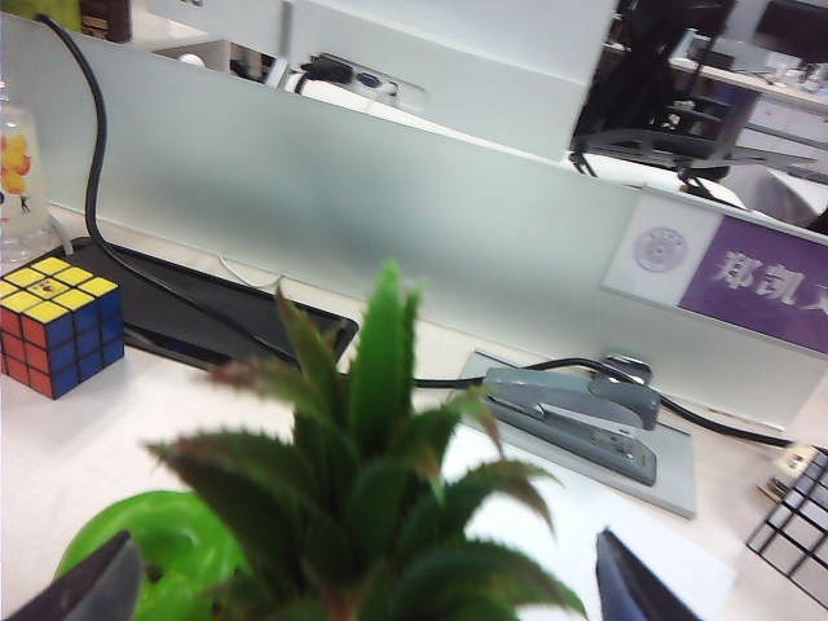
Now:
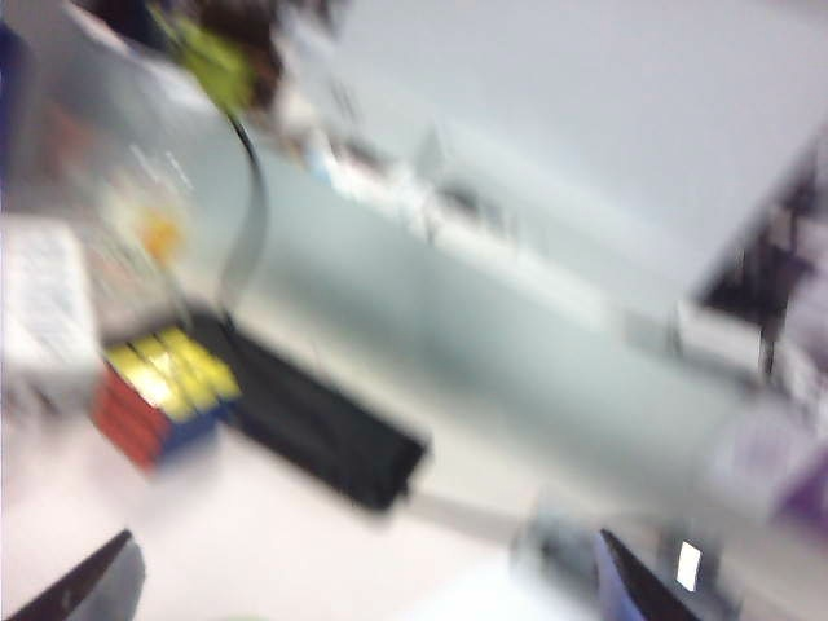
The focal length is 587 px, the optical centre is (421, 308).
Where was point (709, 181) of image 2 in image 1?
out of view
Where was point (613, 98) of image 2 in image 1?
out of view
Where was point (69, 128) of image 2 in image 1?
out of view
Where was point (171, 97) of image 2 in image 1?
out of view
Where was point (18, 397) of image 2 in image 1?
out of view
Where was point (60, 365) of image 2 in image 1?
out of view
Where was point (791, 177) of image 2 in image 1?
out of view
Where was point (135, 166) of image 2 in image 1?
out of view
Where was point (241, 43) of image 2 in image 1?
out of view
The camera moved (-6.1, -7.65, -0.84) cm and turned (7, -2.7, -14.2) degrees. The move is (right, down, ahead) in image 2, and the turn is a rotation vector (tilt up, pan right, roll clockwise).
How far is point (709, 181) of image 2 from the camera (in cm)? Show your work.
Same point in image 1: out of view, so can't triangulate
Depth by eye ≈ 52.0 cm
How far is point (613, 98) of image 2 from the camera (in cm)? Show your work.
Same point in image 1: out of view, so can't triangulate
Depth by eye ≈ 54.9 cm
